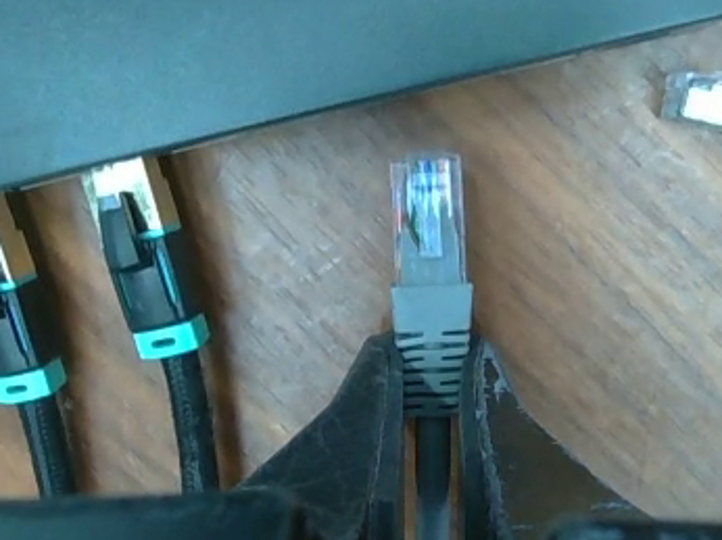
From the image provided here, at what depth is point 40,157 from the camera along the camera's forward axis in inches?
5.19

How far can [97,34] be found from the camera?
0.127 metres

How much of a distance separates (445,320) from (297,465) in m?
0.048

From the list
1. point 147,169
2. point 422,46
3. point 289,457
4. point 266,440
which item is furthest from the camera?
point 266,440

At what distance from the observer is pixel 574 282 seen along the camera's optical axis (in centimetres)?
14.6

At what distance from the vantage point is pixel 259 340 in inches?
6.22

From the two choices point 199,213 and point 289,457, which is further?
point 199,213

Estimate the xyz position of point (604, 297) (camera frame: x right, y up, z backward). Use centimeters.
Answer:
(4.4, -0.5, -14.5)

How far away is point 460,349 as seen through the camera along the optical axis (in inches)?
5.11

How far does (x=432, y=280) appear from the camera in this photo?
0.428ft

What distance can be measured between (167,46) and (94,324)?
0.203 feet

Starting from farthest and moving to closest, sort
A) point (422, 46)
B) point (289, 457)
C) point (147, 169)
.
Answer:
point (147, 169), point (422, 46), point (289, 457)

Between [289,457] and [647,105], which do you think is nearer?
[289,457]

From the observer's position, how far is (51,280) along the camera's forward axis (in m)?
0.163

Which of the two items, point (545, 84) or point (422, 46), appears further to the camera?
point (545, 84)

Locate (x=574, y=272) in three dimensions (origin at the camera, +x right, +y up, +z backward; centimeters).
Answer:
(3.9, 0.0, -14.5)

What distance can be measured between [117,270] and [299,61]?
48 millimetres

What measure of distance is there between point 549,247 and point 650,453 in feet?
0.143

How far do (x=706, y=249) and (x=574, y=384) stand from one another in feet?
0.112

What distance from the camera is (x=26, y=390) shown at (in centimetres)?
15.3

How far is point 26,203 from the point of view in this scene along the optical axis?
0.161m

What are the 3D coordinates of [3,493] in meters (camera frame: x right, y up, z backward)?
(-0.072, -0.045, -0.174)
